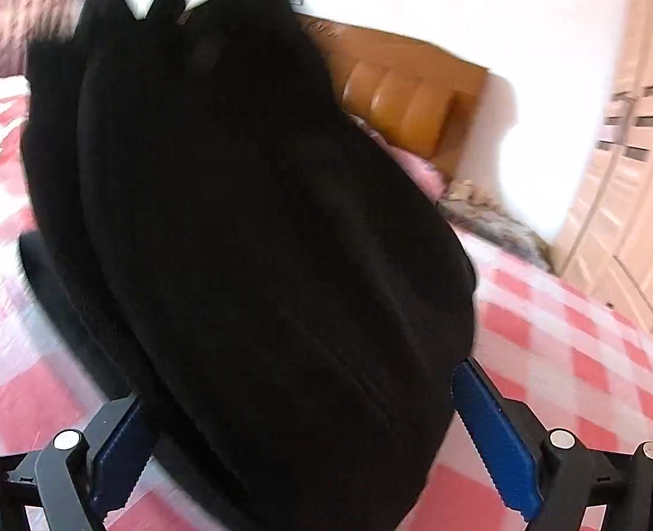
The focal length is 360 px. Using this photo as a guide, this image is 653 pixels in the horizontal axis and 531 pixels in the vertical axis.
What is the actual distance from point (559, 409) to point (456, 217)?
1.27 metres

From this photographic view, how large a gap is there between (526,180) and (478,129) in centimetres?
34.6

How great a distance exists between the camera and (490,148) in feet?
5.30

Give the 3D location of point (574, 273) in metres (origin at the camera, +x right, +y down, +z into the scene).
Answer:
(0.907, 0.024, 1.102)

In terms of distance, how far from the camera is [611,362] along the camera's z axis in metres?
0.34

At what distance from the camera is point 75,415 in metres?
0.16

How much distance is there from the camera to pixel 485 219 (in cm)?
146.4

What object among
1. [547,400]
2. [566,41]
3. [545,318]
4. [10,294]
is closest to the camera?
[10,294]

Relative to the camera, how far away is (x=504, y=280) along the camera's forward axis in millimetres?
450

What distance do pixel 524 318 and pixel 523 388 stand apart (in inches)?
4.99

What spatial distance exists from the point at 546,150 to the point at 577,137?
0.18 meters

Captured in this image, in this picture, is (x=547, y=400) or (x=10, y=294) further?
(x=547, y=400)

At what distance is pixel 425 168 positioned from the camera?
146.8 centimetres

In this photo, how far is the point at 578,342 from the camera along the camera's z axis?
364 millimetres

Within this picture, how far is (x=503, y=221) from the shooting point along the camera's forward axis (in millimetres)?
1520

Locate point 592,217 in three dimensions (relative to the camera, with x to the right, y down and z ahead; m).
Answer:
(1.010, -0.186, 1.097)

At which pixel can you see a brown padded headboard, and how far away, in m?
(402,96), 1.583 m

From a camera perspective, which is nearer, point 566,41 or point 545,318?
point 545,318
